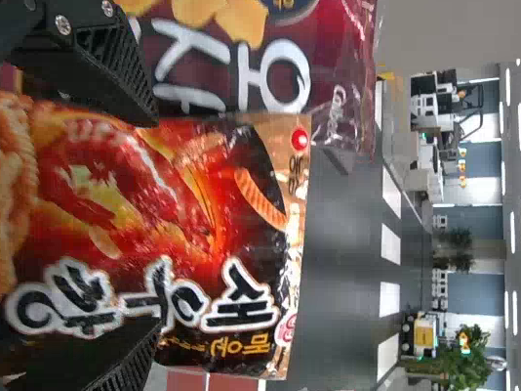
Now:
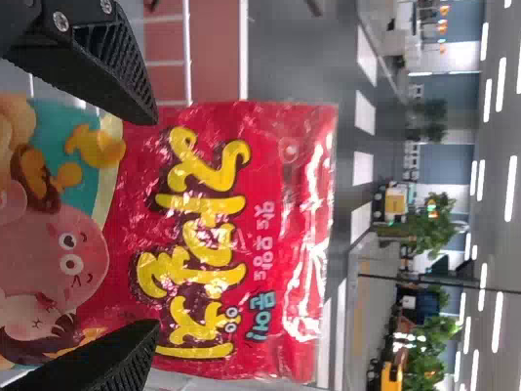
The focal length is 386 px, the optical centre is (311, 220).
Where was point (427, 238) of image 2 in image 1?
[461, 376]
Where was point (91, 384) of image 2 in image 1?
on the gripper
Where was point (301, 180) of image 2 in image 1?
out of view
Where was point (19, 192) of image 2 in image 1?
out of view
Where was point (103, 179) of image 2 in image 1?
out of view
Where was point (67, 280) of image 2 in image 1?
out of view
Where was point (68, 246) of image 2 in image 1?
out of view
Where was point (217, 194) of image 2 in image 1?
out of view
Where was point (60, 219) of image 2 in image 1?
out of view
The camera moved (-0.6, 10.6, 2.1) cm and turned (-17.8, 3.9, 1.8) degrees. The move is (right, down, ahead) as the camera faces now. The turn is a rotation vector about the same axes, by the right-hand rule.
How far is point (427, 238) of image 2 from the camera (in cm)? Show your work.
In image 1: (461, 376)
Lens distortion: small
Corrected for the turn = (461, 376) rotated by (17.8, -3.9, -1.8) degrees = (425, 243)
Shift in y = 243 − 238 = 5 px, too small to triangulate
Depth ≈ 625.6 cm
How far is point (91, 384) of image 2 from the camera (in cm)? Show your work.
In image 1: it moves with the camera, so can't triangulate
Depth ≈ 11.1 cm
